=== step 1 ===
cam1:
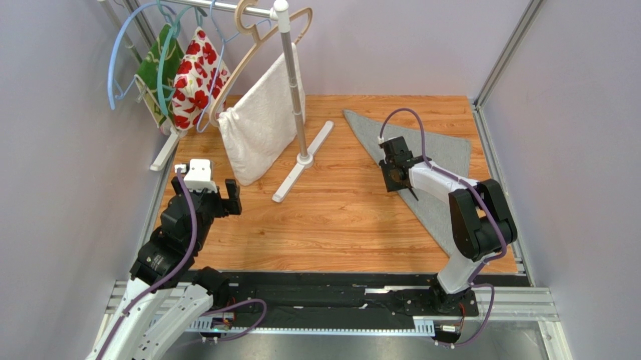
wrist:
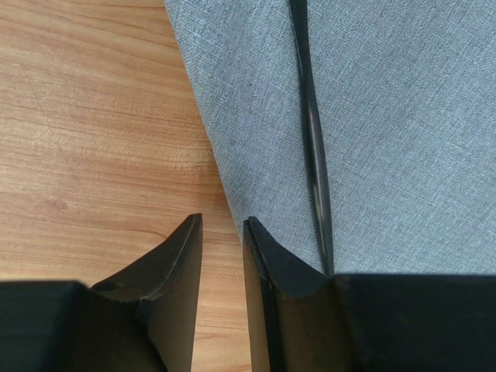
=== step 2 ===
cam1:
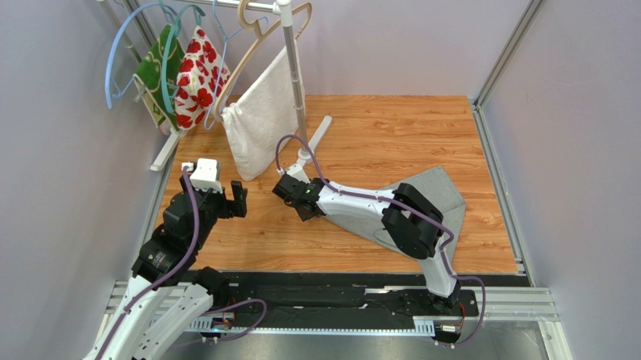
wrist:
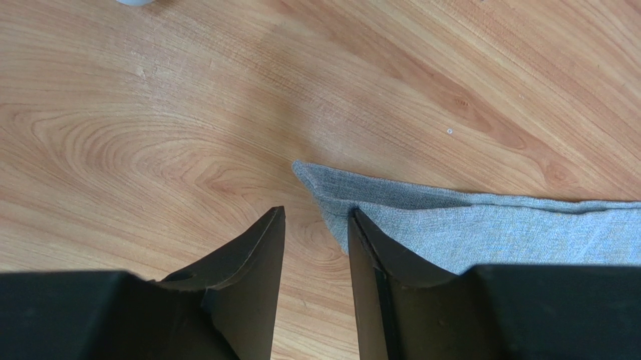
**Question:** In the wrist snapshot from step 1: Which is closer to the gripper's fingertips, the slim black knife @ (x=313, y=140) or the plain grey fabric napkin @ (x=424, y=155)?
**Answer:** the slim black knife

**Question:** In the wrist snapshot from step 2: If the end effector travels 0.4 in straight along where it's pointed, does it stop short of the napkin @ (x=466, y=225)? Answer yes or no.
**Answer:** yes

